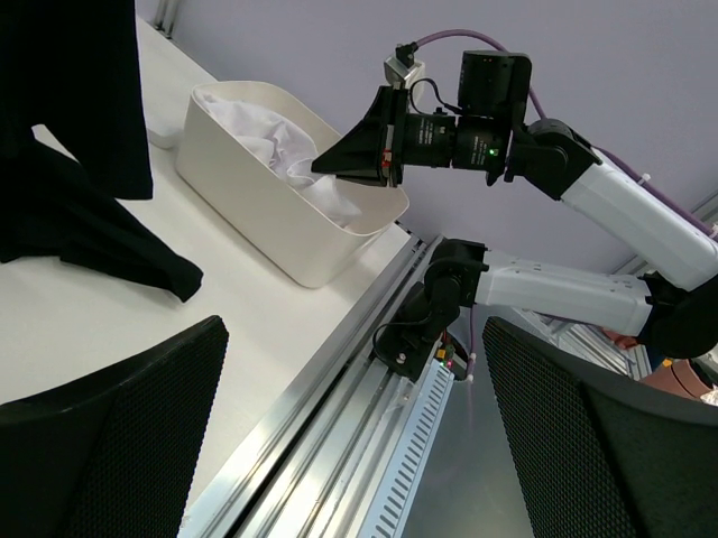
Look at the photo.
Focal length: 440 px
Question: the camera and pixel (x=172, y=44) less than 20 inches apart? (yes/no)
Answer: No.

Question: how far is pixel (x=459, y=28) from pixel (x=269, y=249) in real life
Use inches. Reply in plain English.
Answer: I'd say 19.7 inches.

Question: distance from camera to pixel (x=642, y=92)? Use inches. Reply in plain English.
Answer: Somewhere near 26.0 inches.

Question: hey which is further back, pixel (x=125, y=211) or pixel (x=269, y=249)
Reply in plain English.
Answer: Pixel (x=269, y=249), I'd say.

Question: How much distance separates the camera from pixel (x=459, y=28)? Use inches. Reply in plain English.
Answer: Around 28.5 inches.

